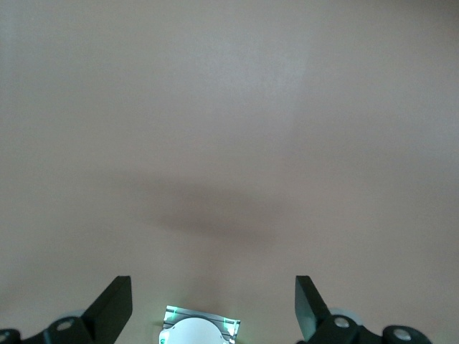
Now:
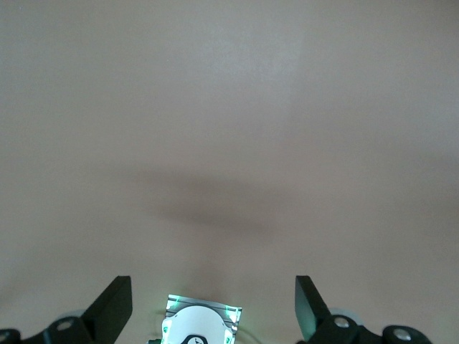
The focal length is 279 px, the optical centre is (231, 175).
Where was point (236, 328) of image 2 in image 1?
[233, 341]
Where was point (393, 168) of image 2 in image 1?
[392, 184]
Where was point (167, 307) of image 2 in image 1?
[164, 319]
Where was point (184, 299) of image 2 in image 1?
[182, 310]
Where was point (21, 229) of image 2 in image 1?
[21, 236]
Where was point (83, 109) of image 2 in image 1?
[89, 118]
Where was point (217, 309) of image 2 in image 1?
[215, 321]
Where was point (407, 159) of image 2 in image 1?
[406, 175]
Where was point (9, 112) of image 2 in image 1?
[16, 118]
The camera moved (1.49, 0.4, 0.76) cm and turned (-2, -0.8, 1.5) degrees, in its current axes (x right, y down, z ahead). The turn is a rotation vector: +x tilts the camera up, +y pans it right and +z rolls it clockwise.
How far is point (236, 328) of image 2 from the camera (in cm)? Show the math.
In image 1: (233, 341)
Lens distortion: small
Corrected for the turn = (233, 341) rotated by (2, 0.8, -1.5) degrees = (241, 328)
Disparity in x = 241 − 236 = 5 px, too small to triangulate
Estimated depth ≈ 73.7 cm
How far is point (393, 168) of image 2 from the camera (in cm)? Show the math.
In image 1: (392, 184)
Lens distortion: small
Corrected for the turn = (392, 184) rotated by (2, 0.8, -1.5) degrees = (397, 170)
Disparity in x = 397 − 393 = 4 px, too small to triangulate
Estimated depth ≈ 62.8 cm
